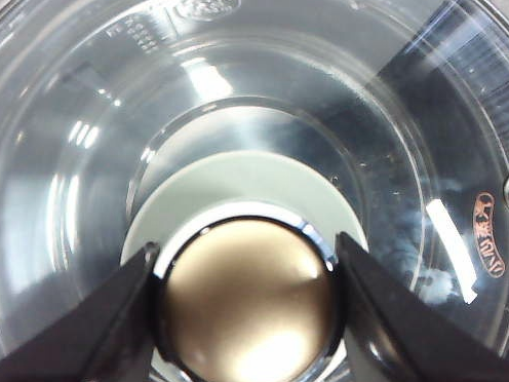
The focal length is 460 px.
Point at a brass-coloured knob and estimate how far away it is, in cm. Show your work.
Position in the image: (248, 297)
Opposite edges: (163, 301), (334, 301)
Span in pixels = 334 - 163 = 171 px
Physical span ≈ 3.5 cm
Depth = focal length * physical span / span in pixels = 460 * 3.5 / 171 = 9.4 cm
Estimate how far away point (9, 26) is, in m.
0.156
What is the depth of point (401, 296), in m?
0.083
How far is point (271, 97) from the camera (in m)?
0.258
